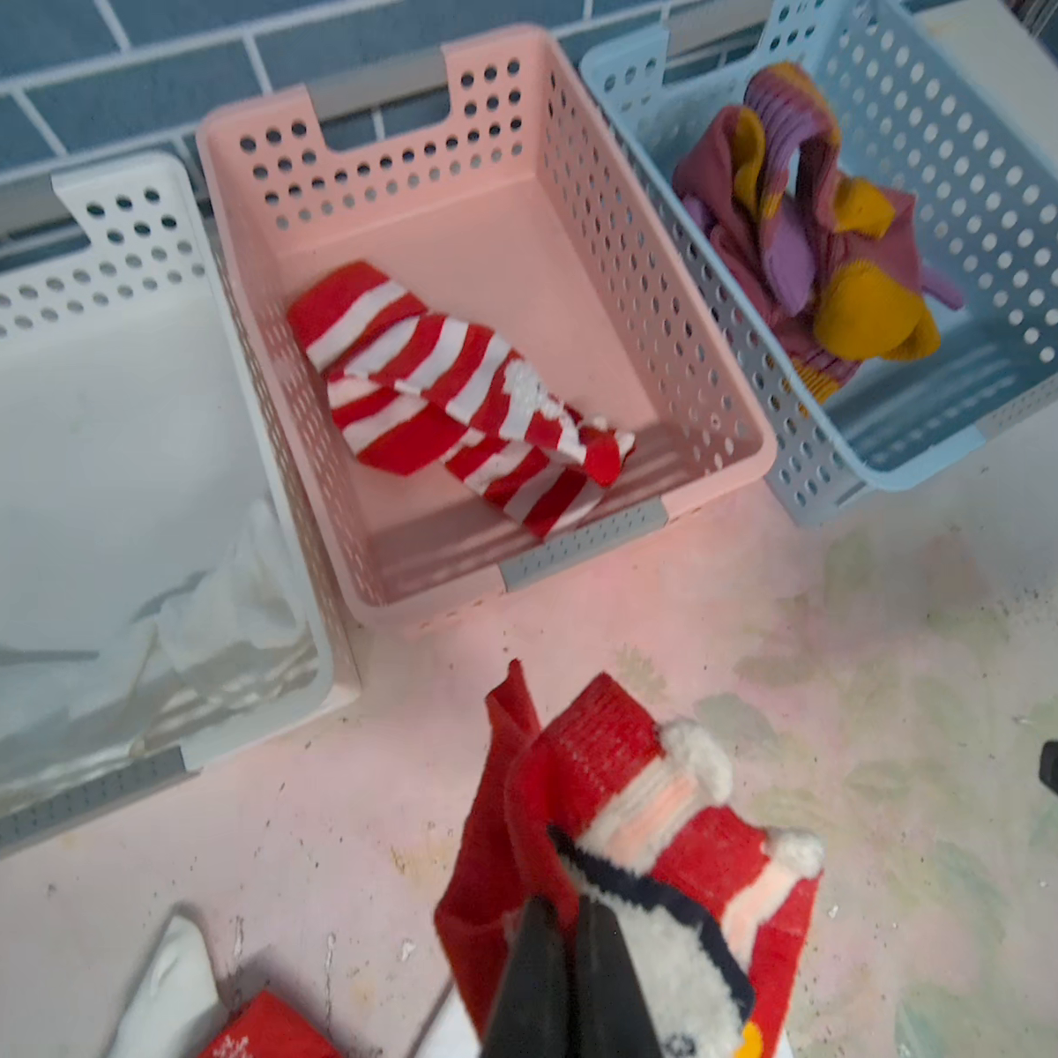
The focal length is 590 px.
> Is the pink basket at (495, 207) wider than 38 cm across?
No
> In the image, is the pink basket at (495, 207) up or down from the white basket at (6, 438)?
Up
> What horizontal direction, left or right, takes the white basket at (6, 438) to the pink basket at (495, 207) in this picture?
Right
